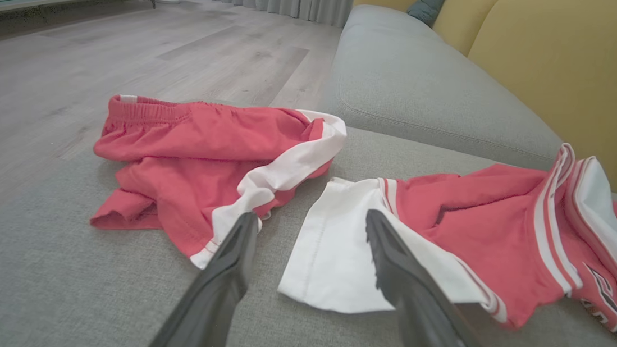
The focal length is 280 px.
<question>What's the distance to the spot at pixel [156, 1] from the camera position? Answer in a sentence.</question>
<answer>I'd say 272.4 centimetres.</answer>
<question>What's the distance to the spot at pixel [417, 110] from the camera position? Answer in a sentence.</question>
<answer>I'd say 55.6 centimetres.</answer>
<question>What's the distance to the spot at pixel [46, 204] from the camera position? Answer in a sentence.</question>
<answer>I'd say 20.7 centimetres.</answer>
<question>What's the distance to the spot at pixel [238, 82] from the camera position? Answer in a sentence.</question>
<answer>I'd say 143.8 centimetres.</answer>
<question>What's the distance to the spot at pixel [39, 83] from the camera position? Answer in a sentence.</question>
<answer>I'd say 109.1 centimetres.</answer>
